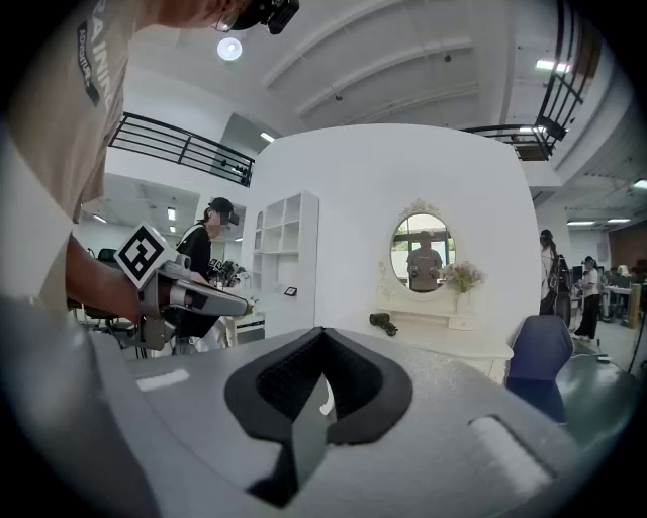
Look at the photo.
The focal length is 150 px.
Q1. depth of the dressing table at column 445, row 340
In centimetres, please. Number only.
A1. 57.9

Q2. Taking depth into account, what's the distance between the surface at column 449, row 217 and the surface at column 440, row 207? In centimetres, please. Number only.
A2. 9.0

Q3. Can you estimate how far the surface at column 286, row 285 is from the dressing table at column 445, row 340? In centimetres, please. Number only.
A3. 161.9

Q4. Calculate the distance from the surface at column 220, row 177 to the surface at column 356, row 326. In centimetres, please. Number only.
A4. 332.8

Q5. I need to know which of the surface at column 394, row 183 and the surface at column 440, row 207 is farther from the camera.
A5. surface at column 394, row 183

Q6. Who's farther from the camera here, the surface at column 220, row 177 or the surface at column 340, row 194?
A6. surface at column 220, row 177

